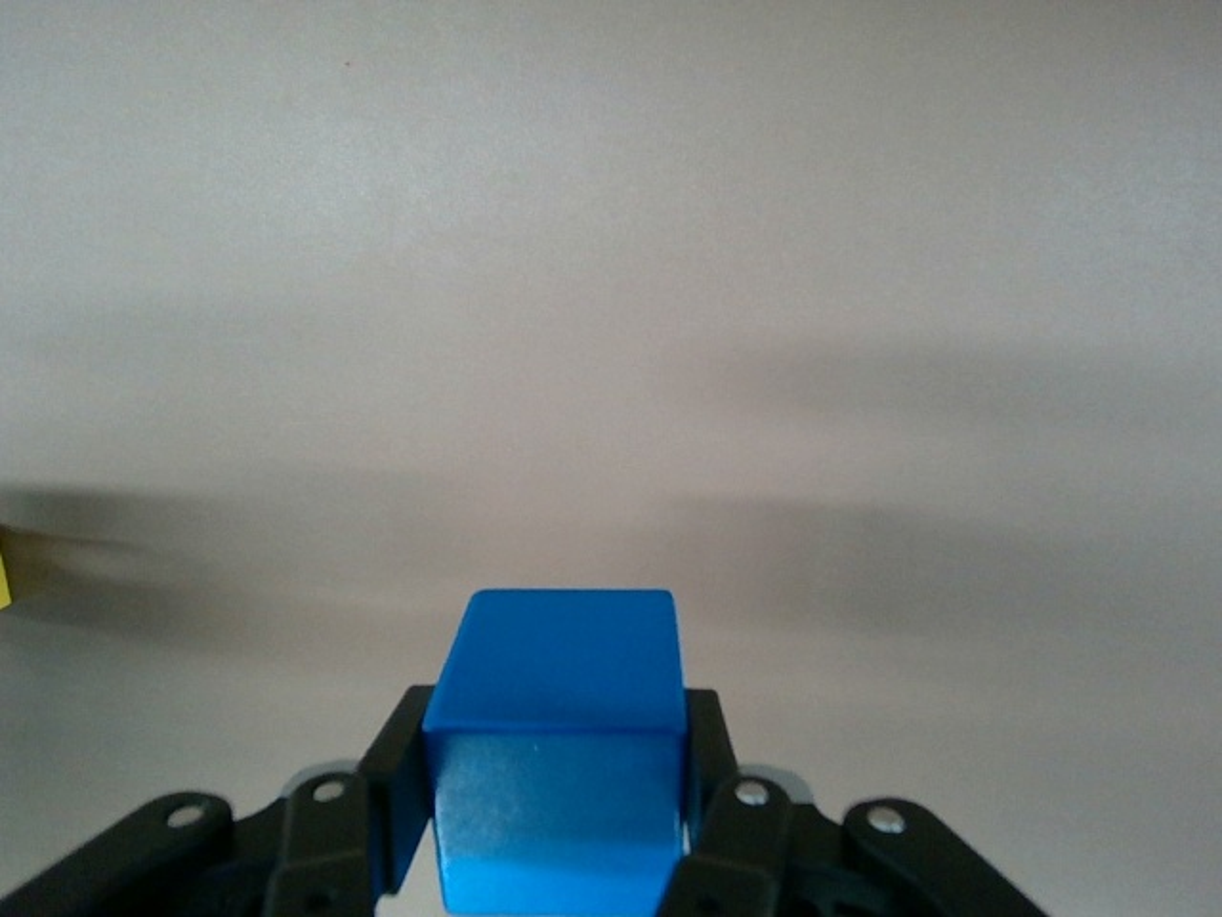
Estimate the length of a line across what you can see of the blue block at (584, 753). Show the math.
Actual span ≈ 4.6 cm
Opposite edges: (428, 753), (684, 753)
Span in the image = 684 - 428 = 256 px
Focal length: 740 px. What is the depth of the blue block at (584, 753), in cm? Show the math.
Depth = focal length · actual span / span in the image = 740 · 4.6 / 256 = 13.3 cm
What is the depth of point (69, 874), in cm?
9.7
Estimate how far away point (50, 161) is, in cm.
34.3
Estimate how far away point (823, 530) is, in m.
0.354
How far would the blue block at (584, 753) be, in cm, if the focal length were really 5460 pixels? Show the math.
Depth = focal length · actual span / span in the image = 5460 · 4.6 / 256 = 98.1 cm
